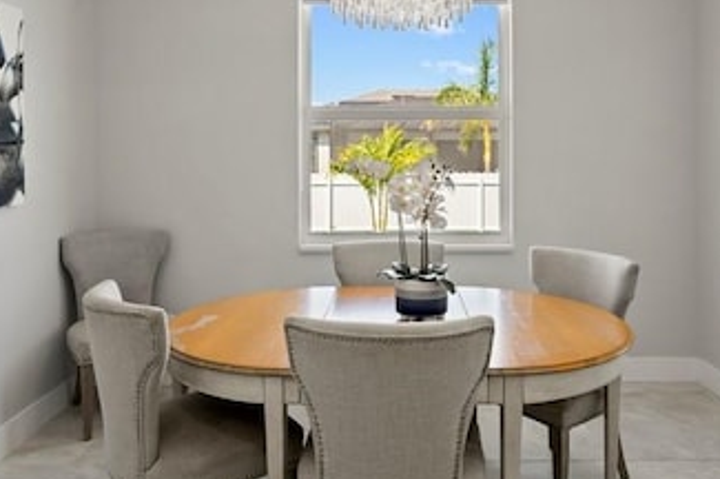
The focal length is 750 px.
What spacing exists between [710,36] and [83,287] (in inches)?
139

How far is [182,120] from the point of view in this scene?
165 inches

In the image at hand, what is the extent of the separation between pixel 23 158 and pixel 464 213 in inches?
90.9

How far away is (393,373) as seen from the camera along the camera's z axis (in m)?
1.74

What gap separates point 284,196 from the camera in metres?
4.21

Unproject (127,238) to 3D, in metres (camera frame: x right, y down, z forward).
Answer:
(-1.22, -0.02, 4.01)

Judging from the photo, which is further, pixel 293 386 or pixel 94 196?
pixel 94 196

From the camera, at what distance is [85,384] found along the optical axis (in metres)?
3.47

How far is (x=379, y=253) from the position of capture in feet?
11.2

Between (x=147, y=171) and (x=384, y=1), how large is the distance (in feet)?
6.80

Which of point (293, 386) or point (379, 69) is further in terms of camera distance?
point (379, 69)

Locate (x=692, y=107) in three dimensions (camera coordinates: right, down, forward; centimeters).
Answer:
(188, -75, 409)

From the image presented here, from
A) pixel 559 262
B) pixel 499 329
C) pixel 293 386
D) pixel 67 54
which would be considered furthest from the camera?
pixel 67 54

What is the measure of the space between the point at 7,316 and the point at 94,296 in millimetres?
1446

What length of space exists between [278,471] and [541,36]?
293 cm

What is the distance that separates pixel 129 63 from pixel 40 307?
56.0 inches

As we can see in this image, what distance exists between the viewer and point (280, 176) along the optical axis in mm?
4198

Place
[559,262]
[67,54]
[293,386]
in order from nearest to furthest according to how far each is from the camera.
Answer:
1. [293,386]
2. [559,262]
3. [67,54]

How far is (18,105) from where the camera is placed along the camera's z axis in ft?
10.8

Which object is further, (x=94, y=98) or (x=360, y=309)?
(x=94, y=98)

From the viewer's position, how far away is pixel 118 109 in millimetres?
4187

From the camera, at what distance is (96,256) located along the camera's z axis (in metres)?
3.85

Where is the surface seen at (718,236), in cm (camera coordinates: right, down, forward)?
(191, -2, 390)
